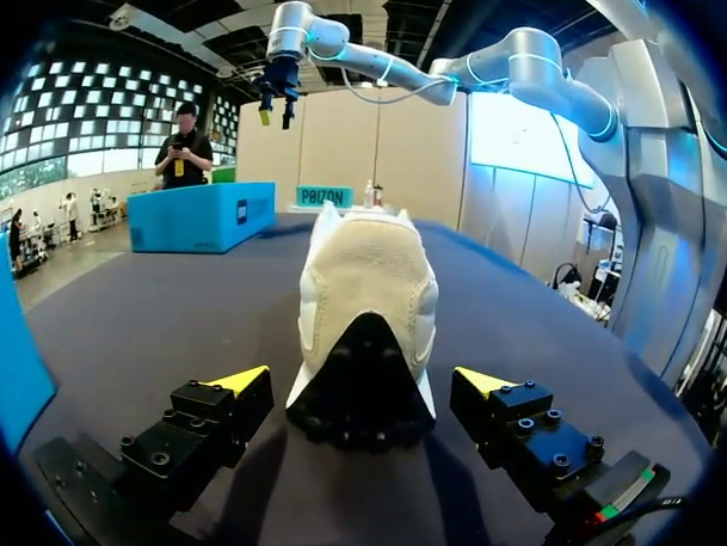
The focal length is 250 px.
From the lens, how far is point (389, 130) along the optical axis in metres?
2.025

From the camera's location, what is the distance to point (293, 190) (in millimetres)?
2451

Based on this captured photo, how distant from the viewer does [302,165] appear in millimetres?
2339

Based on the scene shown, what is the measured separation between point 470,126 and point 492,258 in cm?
175.6

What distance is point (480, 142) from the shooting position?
5.431 ft

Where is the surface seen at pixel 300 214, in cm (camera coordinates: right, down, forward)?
(-26.7, -24.7, 102.4)

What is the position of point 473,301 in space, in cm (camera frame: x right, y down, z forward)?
(15.1, 3.9, 32.2)

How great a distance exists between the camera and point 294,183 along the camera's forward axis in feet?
7.952

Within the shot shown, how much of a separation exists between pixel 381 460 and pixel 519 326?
0.235 meters

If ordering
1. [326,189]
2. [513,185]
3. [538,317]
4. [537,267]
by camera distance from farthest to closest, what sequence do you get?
1. [537,267]
2. [513,185]
3. [326,189]
4. [538,317]

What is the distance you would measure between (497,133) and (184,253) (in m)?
2.085

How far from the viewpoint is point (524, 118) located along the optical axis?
1.372 m

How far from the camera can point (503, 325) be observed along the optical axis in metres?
0.262

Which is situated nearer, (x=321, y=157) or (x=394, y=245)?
(x=394, y=245)

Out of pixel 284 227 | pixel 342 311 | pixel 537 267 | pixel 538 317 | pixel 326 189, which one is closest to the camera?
pixel 342 311

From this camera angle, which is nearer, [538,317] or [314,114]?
[538,317]

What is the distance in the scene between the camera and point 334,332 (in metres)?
0.103

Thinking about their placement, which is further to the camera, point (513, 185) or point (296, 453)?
point (513, 185)

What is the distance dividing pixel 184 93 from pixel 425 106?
211.81 inches

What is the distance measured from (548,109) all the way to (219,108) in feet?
21.338

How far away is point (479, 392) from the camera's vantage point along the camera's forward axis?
3.29 inches

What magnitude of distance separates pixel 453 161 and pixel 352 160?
3.028ft

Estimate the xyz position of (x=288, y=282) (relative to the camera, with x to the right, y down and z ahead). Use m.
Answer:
(-0.105, 0.013, 0.342)
